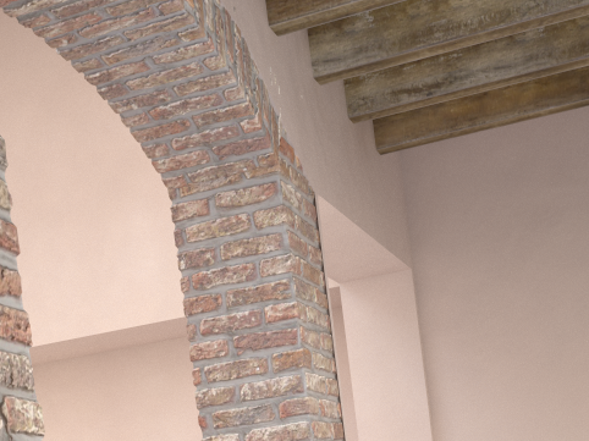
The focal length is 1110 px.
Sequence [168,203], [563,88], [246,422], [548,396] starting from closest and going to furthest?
[246,422] < [563,88] < [548,396] < [168,203]

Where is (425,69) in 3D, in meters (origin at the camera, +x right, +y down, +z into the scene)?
(0.53, -0.58, 4.95)

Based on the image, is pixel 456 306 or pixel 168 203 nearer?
pixel 456 306

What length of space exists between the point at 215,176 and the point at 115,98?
1.51ft

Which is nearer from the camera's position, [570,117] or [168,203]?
[570,117]

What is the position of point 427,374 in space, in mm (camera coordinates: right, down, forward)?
(699, 784, 5880)

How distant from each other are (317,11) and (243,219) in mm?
695

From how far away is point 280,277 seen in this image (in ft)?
12.3

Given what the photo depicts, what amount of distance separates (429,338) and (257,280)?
7.64 feet

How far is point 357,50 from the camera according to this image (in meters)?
4.47

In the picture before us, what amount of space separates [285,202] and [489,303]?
231 cm

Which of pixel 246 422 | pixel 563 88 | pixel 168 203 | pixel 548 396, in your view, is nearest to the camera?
pixel 246 422

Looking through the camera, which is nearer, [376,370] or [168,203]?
[376,370]

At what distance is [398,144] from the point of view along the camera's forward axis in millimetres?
5486

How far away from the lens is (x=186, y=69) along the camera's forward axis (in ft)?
11.4

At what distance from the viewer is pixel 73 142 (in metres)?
6.73

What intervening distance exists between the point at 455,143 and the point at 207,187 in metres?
2.47

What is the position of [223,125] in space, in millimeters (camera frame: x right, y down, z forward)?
(-226, -281, 3699)

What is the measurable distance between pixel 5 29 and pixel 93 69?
3.78m

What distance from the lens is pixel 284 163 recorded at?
388cm

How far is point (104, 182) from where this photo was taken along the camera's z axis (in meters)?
6.63

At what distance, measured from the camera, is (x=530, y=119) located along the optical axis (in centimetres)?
542

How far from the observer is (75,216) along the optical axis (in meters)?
6.65
